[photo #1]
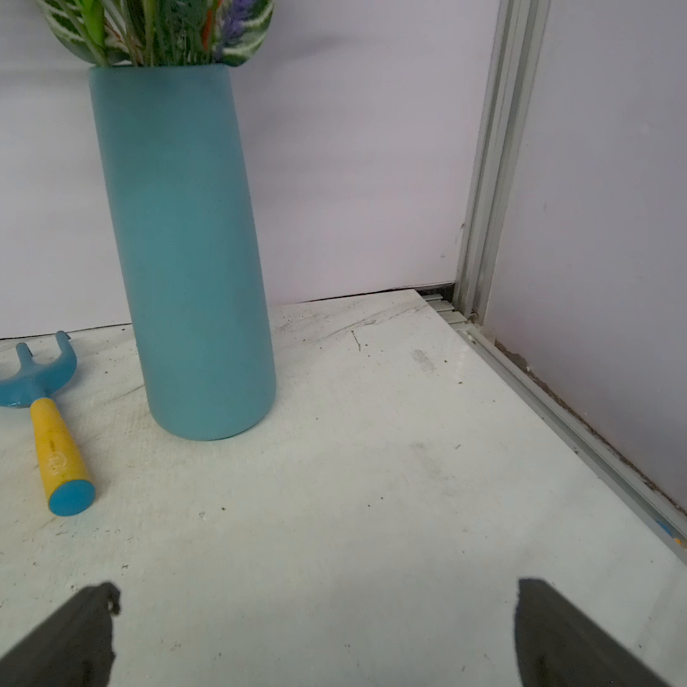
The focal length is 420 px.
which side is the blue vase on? left
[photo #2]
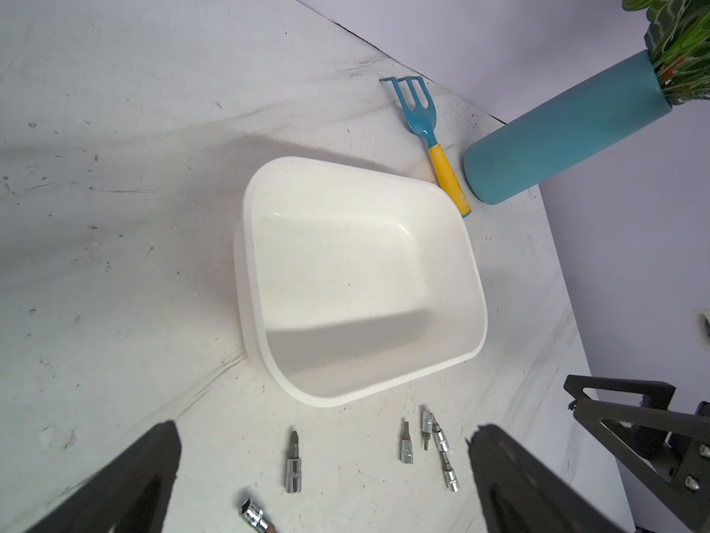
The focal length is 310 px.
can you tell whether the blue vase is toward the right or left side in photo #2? right
